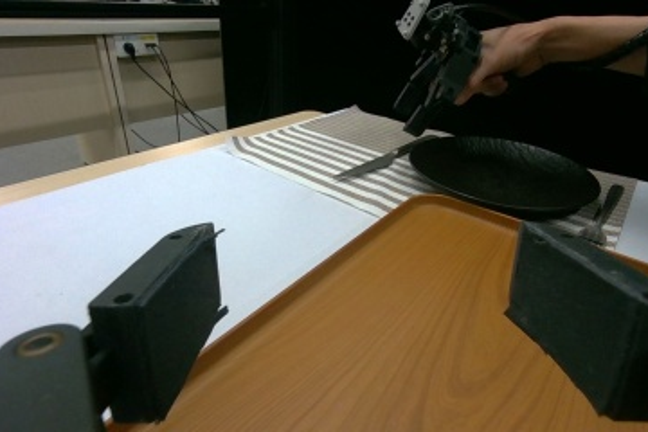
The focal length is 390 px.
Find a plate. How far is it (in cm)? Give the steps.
Position in the image: (503, 175)
Edges: (417, 148), (591, 201)
Size in the image = sqrt((591 - 417)^2 + (201 - 148)^2) = 182 px
Actual size: about 19.8 cm
Depth = focal length * actual size / size in the image = 390 * 19.8 / 182 = 42.4 cm
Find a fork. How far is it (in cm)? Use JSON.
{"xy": [591, 231], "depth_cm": 38.0}
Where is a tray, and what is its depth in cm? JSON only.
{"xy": [386, 348], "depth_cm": 23.9}
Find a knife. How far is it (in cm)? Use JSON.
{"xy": [380, 162], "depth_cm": 49.6}
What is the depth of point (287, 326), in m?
0.251
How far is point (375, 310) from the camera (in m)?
0.268
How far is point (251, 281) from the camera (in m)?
0.294
